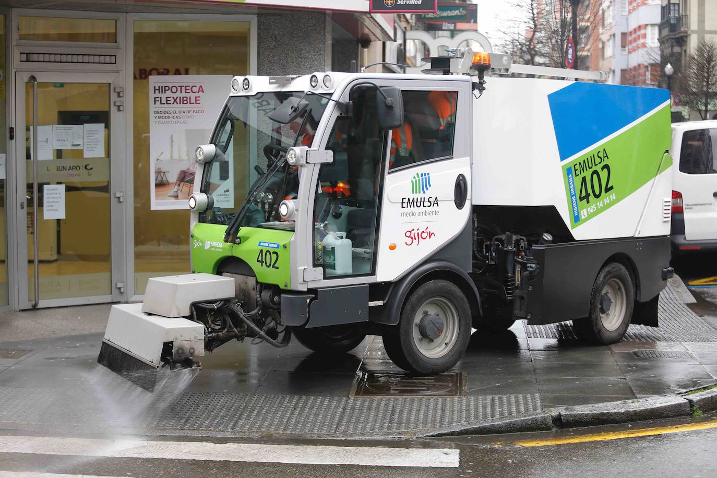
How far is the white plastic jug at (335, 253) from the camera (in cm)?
680.1
